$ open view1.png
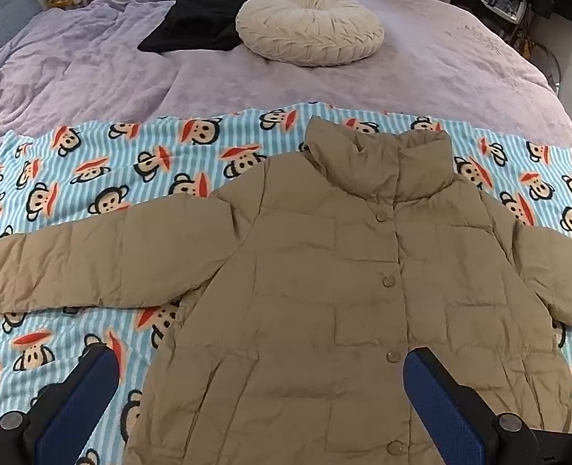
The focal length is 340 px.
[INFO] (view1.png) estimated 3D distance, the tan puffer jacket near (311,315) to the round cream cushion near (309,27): 62.4 cm
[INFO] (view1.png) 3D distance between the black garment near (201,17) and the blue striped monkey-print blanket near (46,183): 61.6 cm
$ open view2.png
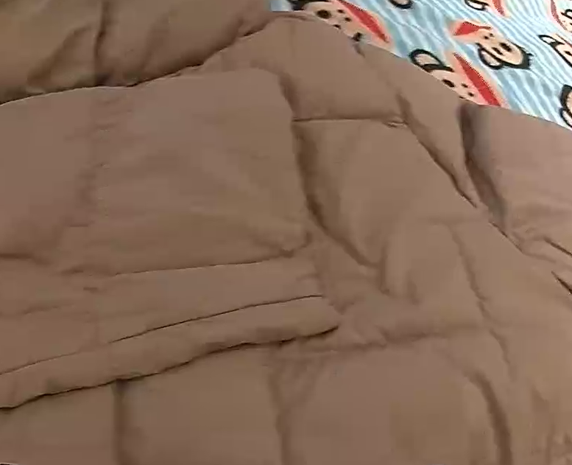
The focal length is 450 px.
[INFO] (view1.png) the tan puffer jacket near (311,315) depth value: 39.7 cm
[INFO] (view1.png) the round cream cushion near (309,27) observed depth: 66.9 cm
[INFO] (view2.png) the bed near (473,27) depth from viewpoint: 38.8 cm
